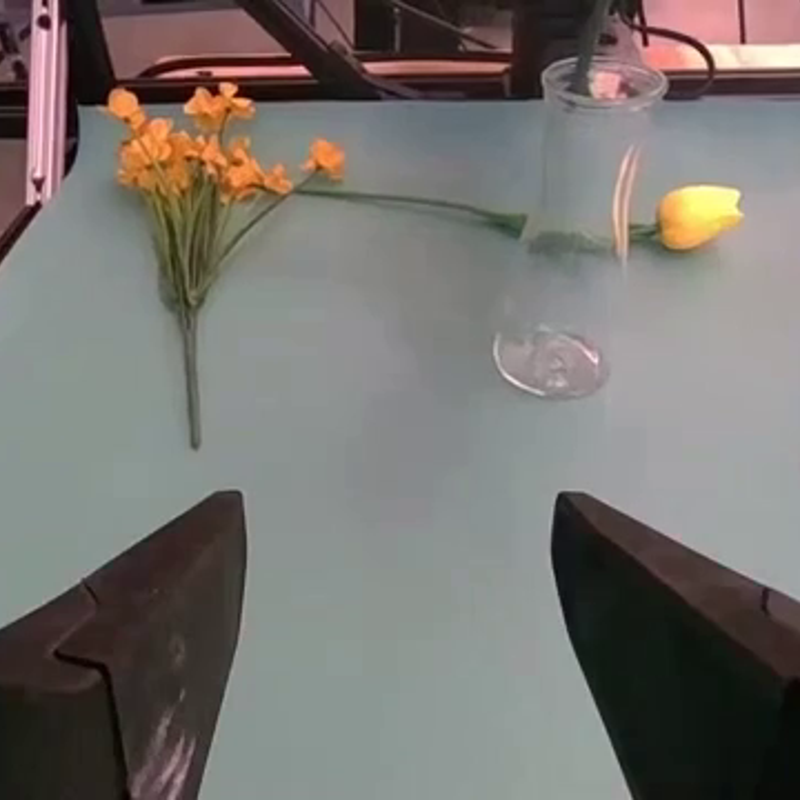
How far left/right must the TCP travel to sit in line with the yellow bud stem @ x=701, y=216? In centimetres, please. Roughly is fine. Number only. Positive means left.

-20

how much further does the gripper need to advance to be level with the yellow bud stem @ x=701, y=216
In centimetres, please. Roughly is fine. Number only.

33

